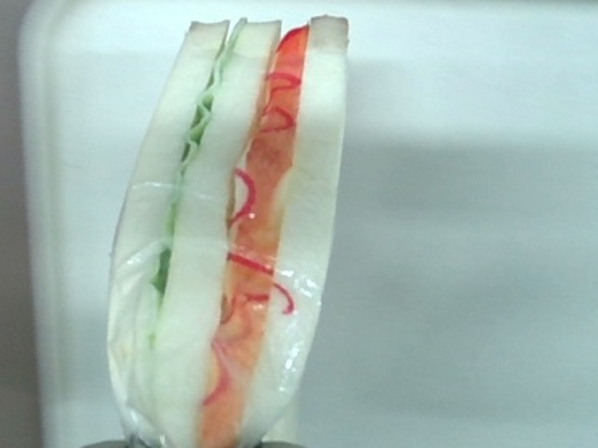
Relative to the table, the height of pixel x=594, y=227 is 0.0 inches.
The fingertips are 4.4 inches off the table.
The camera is 10.1 inches above the table.
